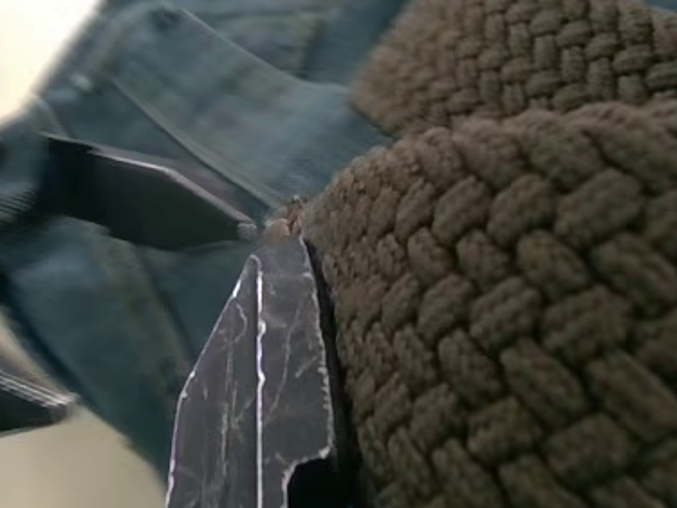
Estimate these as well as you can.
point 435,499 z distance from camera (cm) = 6.6
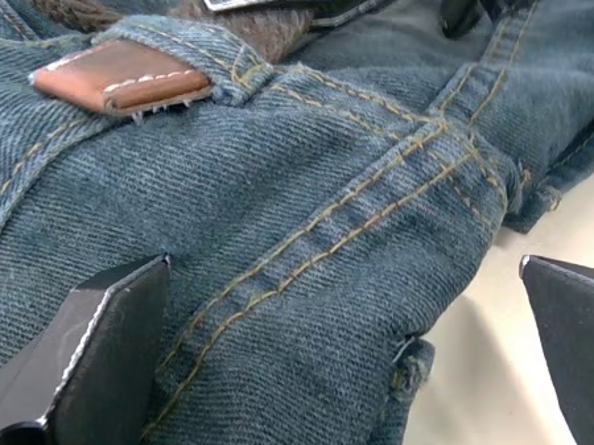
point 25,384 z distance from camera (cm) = 6.1
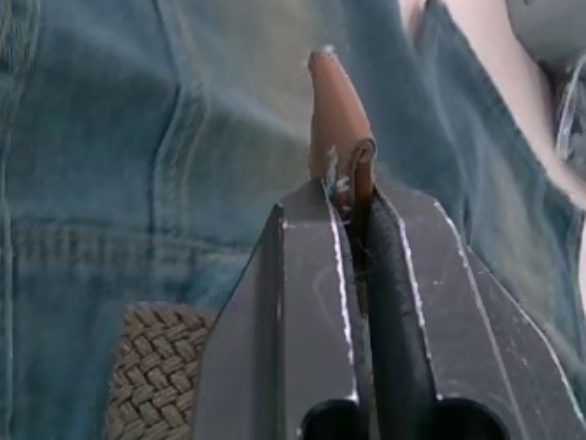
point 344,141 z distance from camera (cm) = 8.8
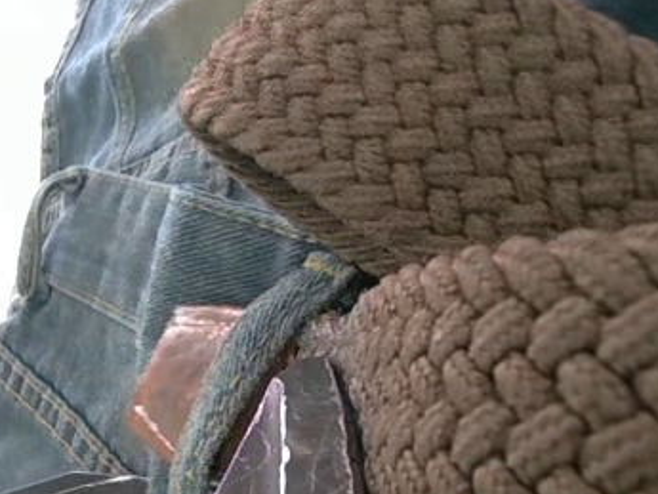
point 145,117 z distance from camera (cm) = 27.9
